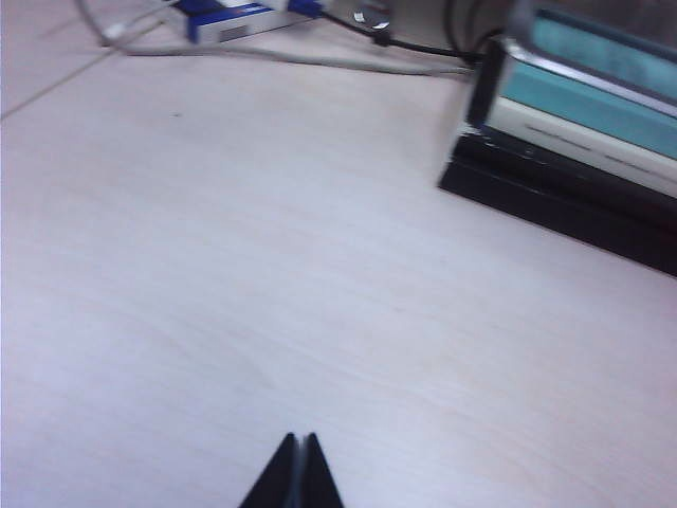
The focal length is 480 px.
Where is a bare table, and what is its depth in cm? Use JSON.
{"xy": [266, 266], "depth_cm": 31.4}
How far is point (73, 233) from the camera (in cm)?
29.9
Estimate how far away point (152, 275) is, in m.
0.291
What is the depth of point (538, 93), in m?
0.380
